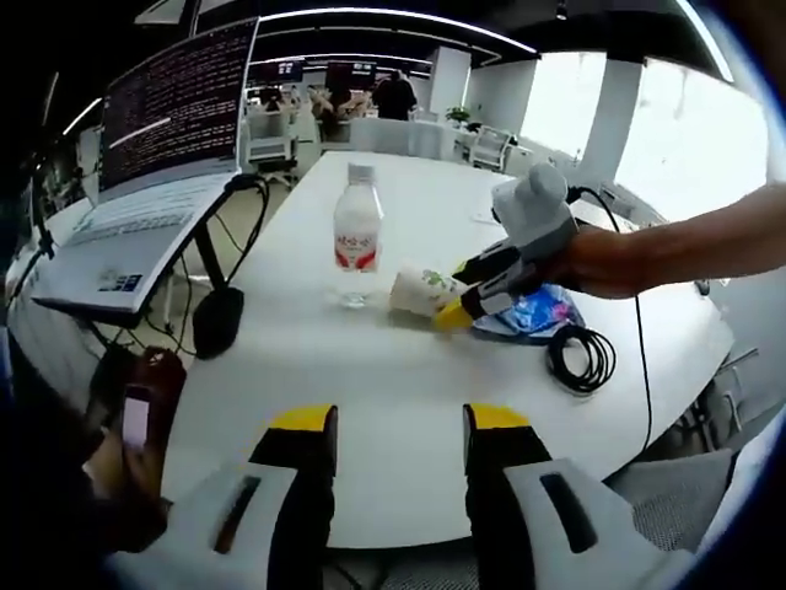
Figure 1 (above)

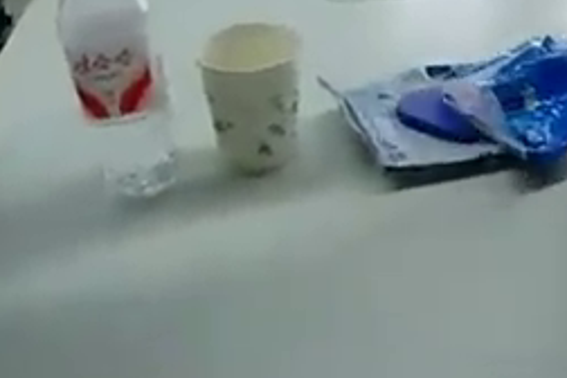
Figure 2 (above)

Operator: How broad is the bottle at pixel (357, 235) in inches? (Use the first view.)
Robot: 1.8
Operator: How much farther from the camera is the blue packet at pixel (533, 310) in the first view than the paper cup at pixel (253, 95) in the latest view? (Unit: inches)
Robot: 3.0
